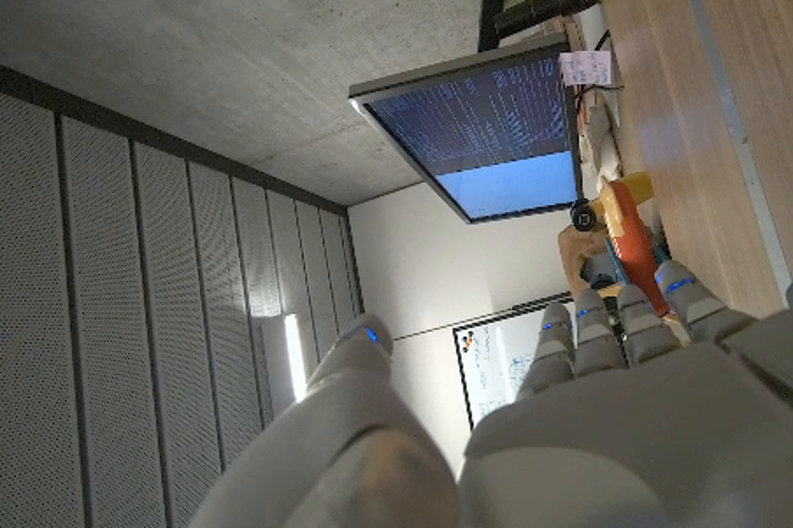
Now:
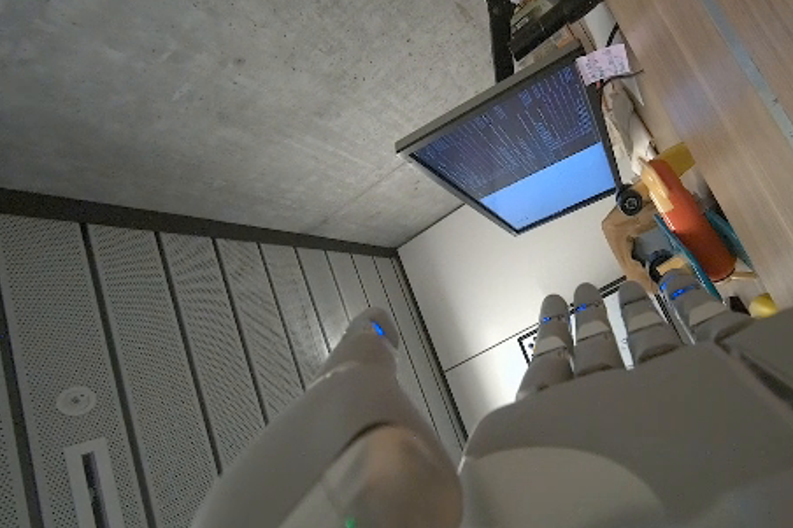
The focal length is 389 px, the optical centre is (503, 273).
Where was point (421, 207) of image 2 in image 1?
[382, 171]
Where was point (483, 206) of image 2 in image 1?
[439, 184]
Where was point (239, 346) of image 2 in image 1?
[137, 268]
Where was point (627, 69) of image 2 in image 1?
[609, 81]
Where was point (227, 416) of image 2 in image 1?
[103, 343]
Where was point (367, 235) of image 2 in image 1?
[317, 185]
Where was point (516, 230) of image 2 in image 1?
[470, 219]
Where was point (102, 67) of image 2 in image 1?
out of view
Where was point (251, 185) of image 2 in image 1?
[189, 93]
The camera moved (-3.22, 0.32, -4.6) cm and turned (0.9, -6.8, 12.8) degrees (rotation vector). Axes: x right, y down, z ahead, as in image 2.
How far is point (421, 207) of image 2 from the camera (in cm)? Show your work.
In image 1: (382, 171)
Lens distortion: small
With the camera's turn undone = (382, 171) rotated by (-0.9, 6.8, -12.8) degrees = (413, 204)
Parallax in x = 413 − 421 = -8 px, too small to triangulate
Depth ≈ 235.4 cm
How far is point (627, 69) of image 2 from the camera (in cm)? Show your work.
In image 1: (609, 81)
Lens distortion: small, but non-square pixels can throw off triangulation
Depth ≈ 66.1 cm
